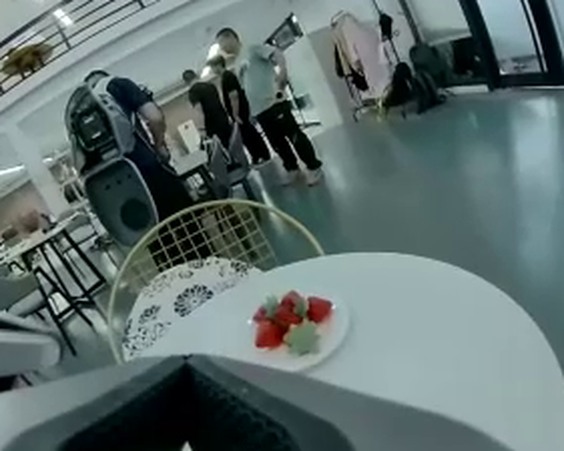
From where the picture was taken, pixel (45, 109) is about 352 cm away.
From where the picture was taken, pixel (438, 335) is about 31 cm away.
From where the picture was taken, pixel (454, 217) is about 186 cm away.
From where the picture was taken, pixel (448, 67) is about 369 cm away.
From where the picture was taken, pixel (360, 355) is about 32 cm away.
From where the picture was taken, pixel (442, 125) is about 316 cm away.
